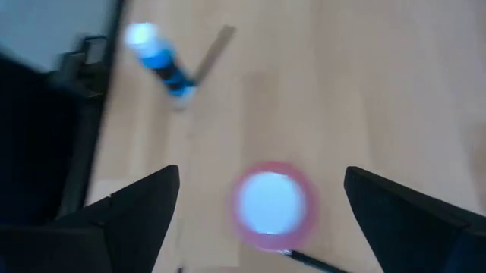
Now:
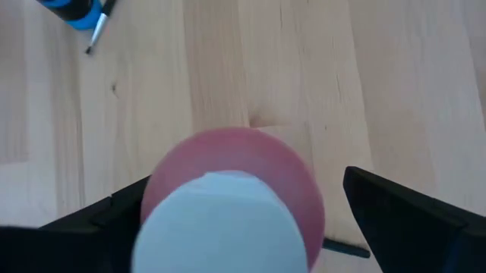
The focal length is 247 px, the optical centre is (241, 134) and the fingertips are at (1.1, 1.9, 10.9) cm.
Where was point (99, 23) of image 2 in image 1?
[189, 92]
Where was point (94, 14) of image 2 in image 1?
[187, 87]
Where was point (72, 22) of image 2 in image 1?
[173, 92]
